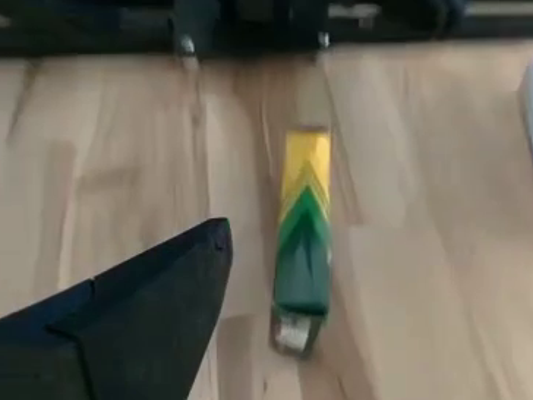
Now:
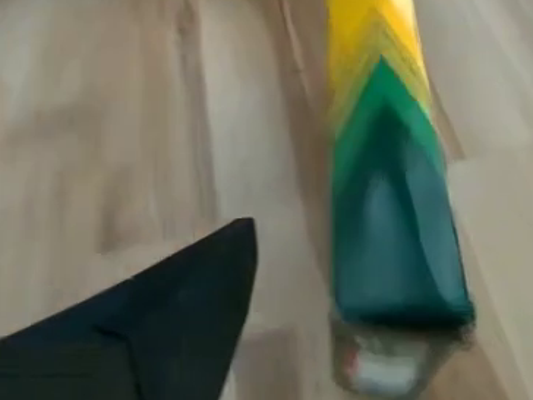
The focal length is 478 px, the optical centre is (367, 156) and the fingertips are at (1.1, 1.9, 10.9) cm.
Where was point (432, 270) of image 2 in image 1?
[316, 289]
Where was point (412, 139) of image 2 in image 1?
[315, 231]
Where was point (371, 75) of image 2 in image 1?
[301, 194]
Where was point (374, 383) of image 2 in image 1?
[287, 341]
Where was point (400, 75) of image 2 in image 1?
[316, 196]
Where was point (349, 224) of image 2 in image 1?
[283, 264]
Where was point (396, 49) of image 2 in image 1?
[316, 181]
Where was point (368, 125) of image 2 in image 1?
[297, 221]
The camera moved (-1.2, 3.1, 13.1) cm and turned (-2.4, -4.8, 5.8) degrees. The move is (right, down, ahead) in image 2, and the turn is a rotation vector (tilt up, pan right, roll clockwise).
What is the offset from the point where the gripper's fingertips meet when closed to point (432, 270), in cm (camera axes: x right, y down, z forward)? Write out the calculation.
In image 1: (316, 289)
Lens distortion: small
Corrected for the turn = (316, 289) rotated by (2.4, 4.8, -5.8) degrees = (369, 270)
Parallax in x = 369 − 432 = -63 px
Pixels from centre = 369 − 367 = 2 px
Depth = (focal length × move right − pixels from centre × move ahead) / parallax = (478 × (-1.2) − 2 × 13.1) / (-63) = (-573.6 − 26.2) / (-63) = -599.8 / (-63) = 9.5 cm
Right of the camera = (x − centre x) × depth / focal length = (432 − 367) × 9.5 / 478 = 1.3 cm
Down from the camera = (y − centre y) × depth / focal length = (270 − 156) × 9.5 / 478 = 2.3 cm
Offset = (right, down, depth) − fingertips = (1.3, 2.3, 9.5) − (1.1, 1.9, 10.9) = (0.2, 0.4, -1.4) cm
Between the fingers? yes
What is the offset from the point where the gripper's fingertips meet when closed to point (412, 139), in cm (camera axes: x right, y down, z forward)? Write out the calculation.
In image 1: (315, 231)
Lens distortion: small
Corrected for the turn = (315, 231) rotated by (2.4, 4.8, -5.8) degrees = (362, 213)
Parallax in y = 213 − 139 = 74 px
Pixels from centre = 213 − 156 = 57 px
Depth = (focal length × move down − pixels from centre × move ahead) / parallax = (478 × 3.1 − 57 × 13.1) / 74 = (1481.8 − 746.7) / 74 = 735.1 / 74 = 9.9 cm
Right of the camera = (x − centre x) × depth / focal length = (412 − 367) × 9.9 / 478 = 0.9 cm
Down from the camera = (y − centre y) × depth / focal length = (139 − 156) × 9.9 / 478 = -0.4 cm
Offset = (right, down, depth) − fingertips = (0.9, -0.4, 9.9) − (1.1, 1.9, 10.9) = (-0.2, -2.3, -1.0) cm
Between the fingers? no
